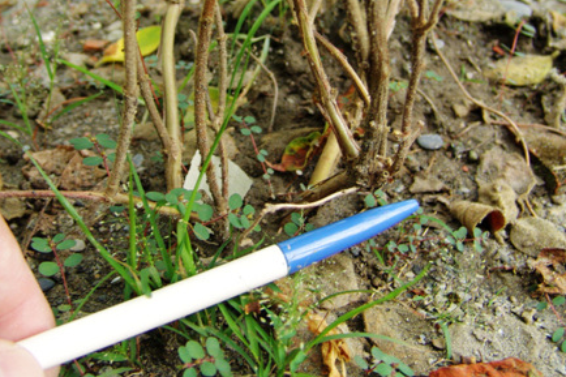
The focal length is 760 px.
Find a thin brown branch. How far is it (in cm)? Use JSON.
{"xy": [481, 103], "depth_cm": 33.9}
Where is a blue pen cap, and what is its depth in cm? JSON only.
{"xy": [342, 234], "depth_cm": 26.6}
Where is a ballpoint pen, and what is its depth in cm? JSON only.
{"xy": [206, 286], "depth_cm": 24.8}
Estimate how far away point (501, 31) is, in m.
0.391
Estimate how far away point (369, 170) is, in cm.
26.5
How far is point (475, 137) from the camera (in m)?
0.341
